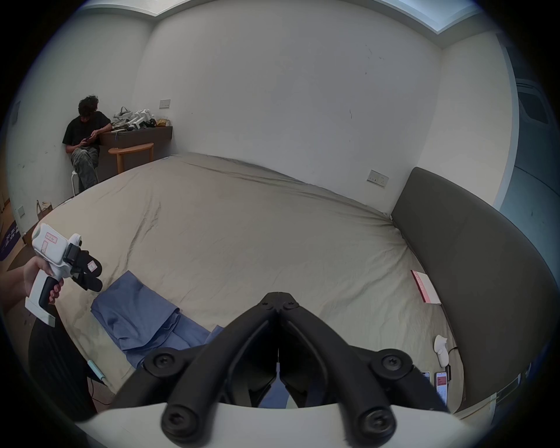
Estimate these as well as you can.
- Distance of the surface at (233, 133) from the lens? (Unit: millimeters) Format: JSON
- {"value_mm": 1224}
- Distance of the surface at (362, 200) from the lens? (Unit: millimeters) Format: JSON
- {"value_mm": 1268}
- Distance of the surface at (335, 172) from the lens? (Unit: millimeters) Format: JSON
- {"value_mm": 1214}
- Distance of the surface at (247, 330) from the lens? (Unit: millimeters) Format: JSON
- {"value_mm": 66}
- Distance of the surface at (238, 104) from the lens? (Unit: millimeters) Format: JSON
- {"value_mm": 1093}
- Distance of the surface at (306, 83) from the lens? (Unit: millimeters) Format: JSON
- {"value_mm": 920}
